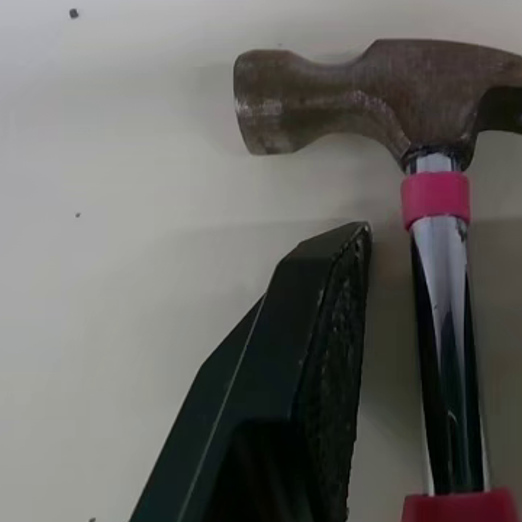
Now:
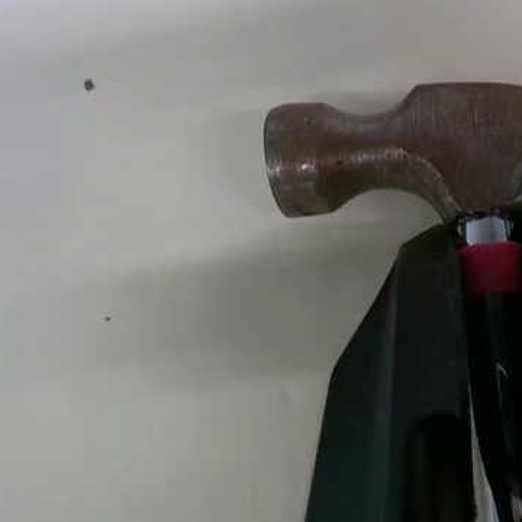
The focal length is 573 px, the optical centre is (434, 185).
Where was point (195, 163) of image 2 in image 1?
[158, 88]
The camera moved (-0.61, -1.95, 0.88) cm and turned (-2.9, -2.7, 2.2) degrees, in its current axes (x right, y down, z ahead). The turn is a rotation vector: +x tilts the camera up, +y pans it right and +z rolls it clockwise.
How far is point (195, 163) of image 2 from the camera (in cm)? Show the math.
Same point in image 1: (158, 88)
Lens distortion: small
With the camera's turn undone = (158, 88) rotated by (2.9, 2.7, -2.2) degrees = (184, 70)
Shift in y = 70 − 163 = -93 px
Pixels from centre = 70 − 185 = -115 px
Depth = (focal length × move down − pixels from centre × move ahead) ÷ shift = (573 × (-1.95) − (-115) × 0.88) ÷ (-93) = (-1117.35 − (-101.2)) ÷ (-93) = -1016.15 ÷ (-93) = 10.9 cm
